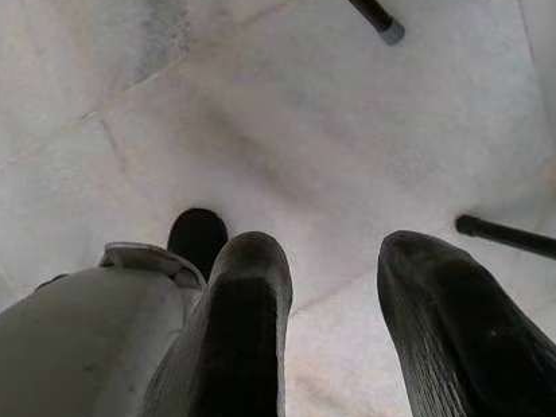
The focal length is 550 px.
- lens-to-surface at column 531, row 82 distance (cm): 66.6
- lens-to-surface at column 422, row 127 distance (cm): 65.9
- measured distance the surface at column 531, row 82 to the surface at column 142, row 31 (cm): 47.6
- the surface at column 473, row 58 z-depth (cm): 66.2
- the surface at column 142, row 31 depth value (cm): 64.1
